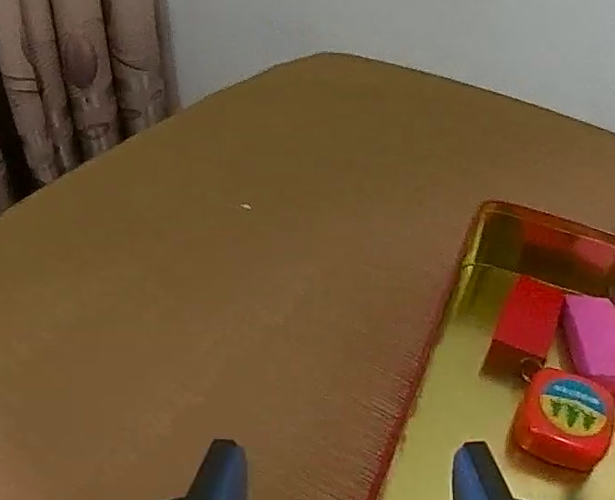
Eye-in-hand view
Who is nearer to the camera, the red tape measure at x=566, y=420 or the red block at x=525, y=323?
red tape measure
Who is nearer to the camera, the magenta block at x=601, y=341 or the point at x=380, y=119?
magenta block at x=601, y=341
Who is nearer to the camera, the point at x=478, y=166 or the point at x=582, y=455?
point at x=582, y=455
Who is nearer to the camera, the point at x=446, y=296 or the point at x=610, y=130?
point at x=446, y=296
